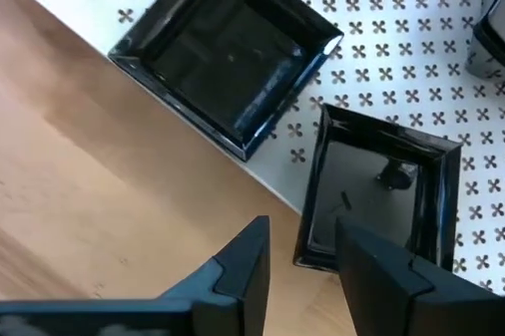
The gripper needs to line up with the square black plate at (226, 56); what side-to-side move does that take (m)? Probably 0.032 m to the left.
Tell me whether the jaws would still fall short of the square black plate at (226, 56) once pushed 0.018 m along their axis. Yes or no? yes
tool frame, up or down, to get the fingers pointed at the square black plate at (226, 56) Shift up.
